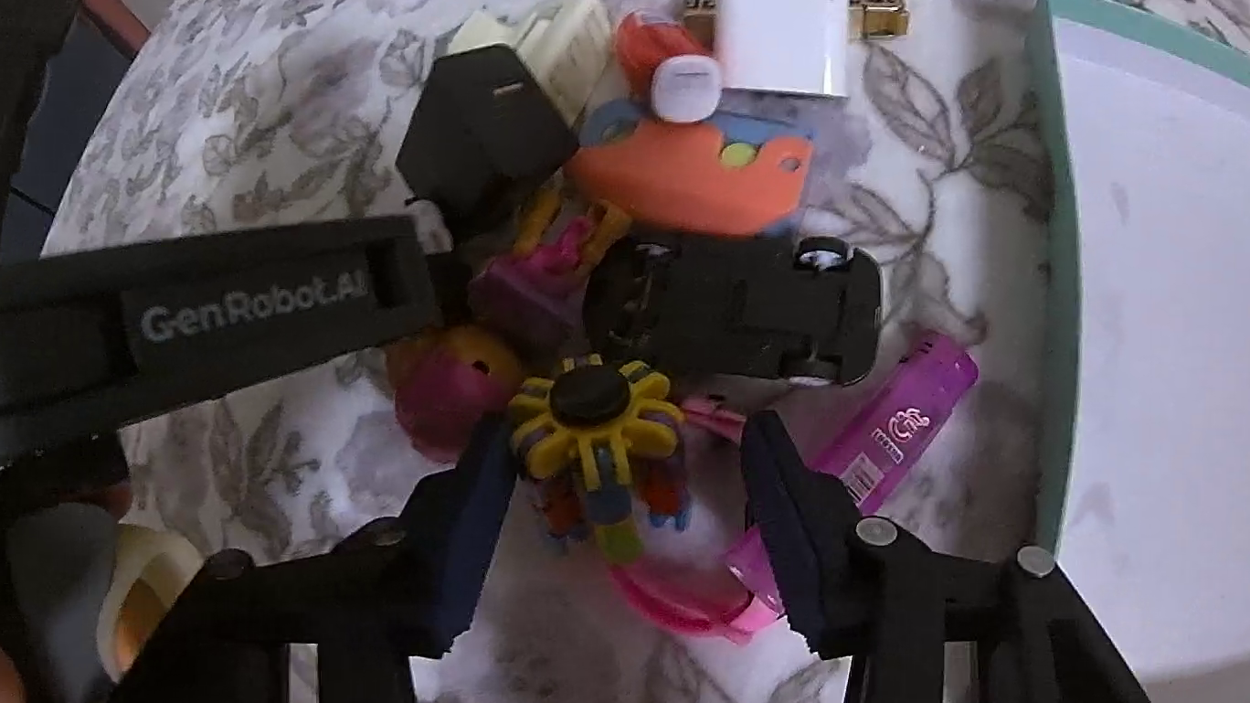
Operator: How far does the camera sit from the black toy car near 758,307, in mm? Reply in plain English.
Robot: The camera is separated from the black toy car near 758,307 by 129 mm.
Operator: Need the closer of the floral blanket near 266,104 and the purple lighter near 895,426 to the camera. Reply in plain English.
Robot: Of the floral blanket near 266,104 and the purple lighter near 895,426, nearest the camera position is the purple lighter.
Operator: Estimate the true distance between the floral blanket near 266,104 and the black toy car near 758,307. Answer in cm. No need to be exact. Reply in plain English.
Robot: A string stretched from the floral blanket near 266,104 to the black toy car near 758,307 would measure 29 cm.
